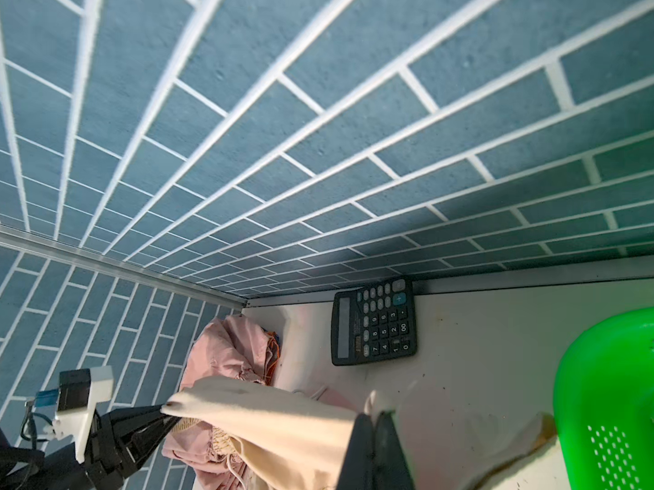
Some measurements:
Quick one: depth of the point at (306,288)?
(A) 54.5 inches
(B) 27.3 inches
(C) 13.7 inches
B
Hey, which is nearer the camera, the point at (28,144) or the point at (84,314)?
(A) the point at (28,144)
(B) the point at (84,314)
A
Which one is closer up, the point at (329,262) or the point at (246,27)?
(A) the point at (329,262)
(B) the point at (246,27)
B
